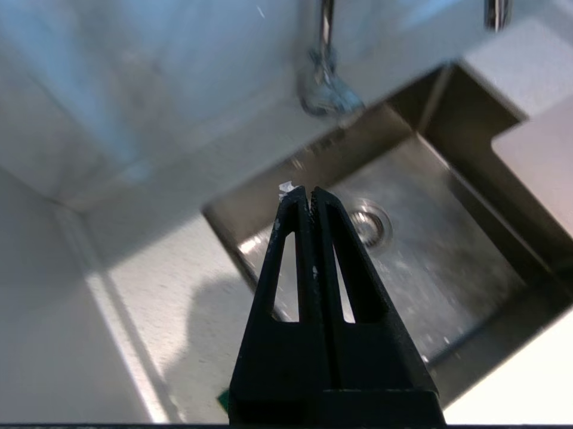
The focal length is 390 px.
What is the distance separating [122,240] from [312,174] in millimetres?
341

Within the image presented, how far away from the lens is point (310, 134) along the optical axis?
588 millimetres

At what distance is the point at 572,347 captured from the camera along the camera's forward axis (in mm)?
491

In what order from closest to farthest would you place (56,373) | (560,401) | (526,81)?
(56,373) → (560,401) → (526,81)

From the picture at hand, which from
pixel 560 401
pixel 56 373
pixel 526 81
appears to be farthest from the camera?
pixel 526 81

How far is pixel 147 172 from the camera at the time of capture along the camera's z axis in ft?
1.786

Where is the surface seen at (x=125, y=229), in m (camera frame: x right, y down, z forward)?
(-0.216, 0.020, 0.515)

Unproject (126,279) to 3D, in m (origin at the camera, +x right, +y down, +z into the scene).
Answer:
(-0.204, 0.083, 0.486)

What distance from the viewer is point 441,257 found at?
0.774 metres

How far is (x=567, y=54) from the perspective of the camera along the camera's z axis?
2.193 ft

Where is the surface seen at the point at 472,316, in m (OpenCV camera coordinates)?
(0.343, 0.189, 0.720)

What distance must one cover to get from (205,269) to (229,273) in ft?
0.106

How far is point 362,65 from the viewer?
0.645 metres

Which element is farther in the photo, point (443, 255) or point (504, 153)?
point (443, 255)

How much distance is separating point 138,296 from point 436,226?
23.33 inches

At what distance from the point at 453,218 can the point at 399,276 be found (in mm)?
172

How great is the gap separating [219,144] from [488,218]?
0.568 metres

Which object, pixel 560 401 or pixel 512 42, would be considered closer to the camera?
pixel 560 401

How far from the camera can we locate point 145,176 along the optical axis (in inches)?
21.44

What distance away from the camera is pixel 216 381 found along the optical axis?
1.476 ft

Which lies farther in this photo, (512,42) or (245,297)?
(512,42)

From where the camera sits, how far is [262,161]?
0.567 metres

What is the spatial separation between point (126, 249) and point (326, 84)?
14.28 inches
